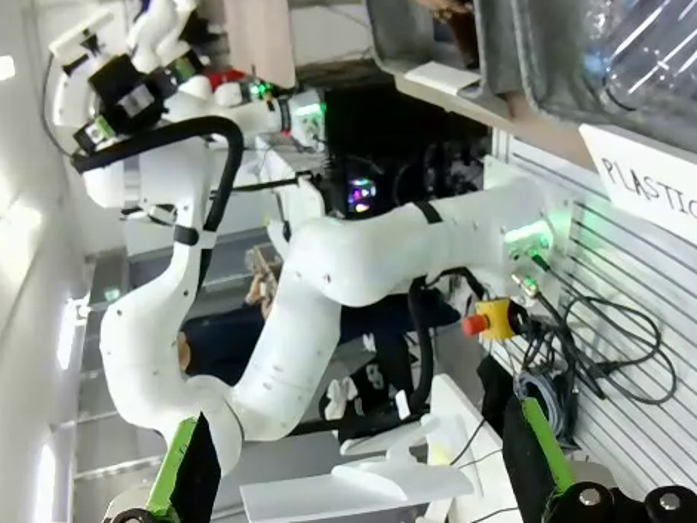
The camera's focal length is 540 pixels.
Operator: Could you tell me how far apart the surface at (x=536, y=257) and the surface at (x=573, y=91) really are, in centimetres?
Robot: 37.6cm
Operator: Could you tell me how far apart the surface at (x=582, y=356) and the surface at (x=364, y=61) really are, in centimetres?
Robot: 175.2cm
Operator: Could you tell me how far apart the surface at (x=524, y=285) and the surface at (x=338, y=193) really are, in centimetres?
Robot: 181.1cm
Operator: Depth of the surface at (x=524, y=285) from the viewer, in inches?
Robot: 33.3in
